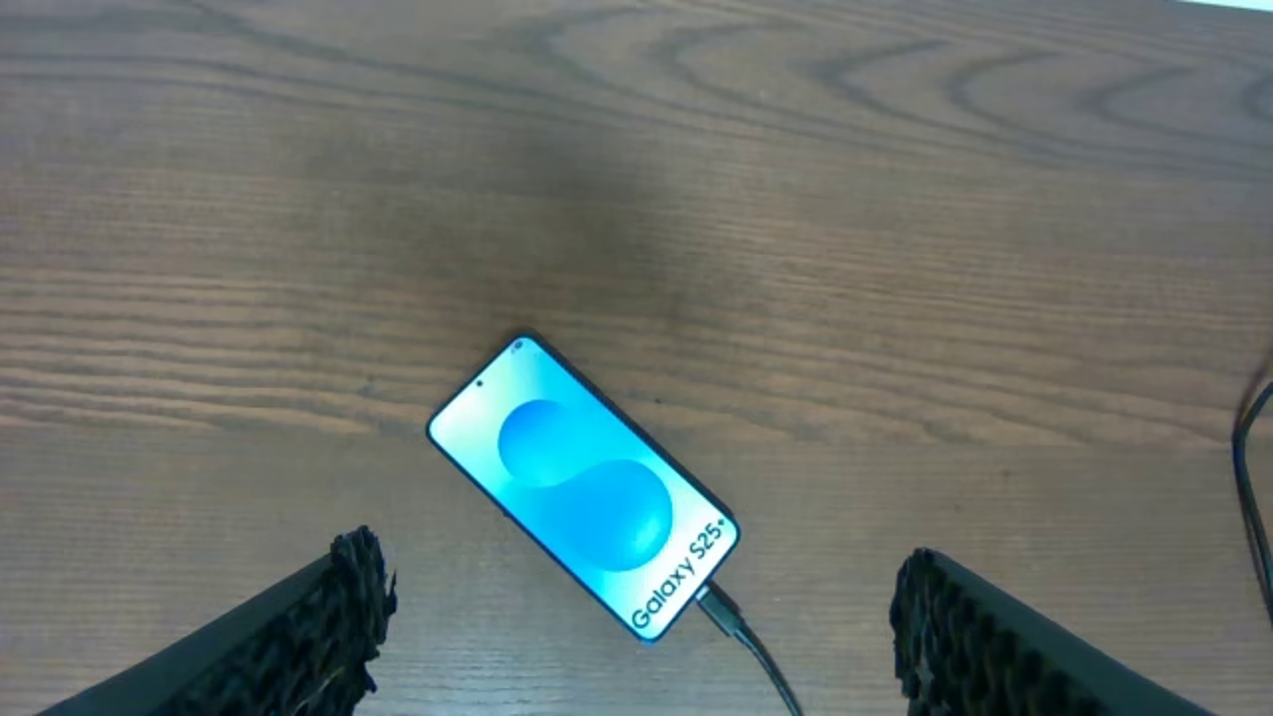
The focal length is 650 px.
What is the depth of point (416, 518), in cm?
31.9
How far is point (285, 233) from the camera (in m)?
0.350
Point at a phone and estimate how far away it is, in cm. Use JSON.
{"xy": [617, 510], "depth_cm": 32.4}
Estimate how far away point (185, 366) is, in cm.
32.4
